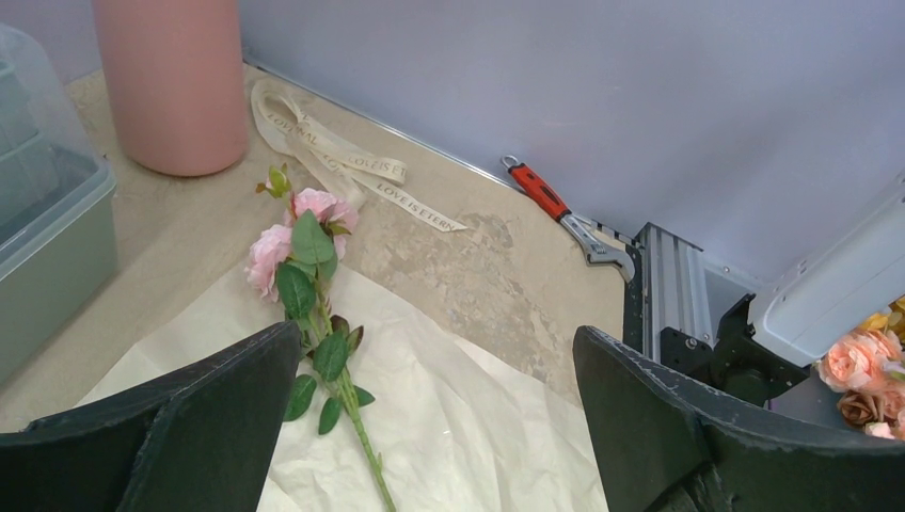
> If this photo were flipped horizontally, would the pink flower at (271, 250) appear on the left or right side of the gripper?
Right
> Which half of a non-mirrored copy of this photo contains the vase, left or right?
Left
> Suppose the image is a map with north at the top. Is the pink flower at (271, 250) north of the vase?
No
> Does the vase come after or before the image centre in a right-to-left scan?
After
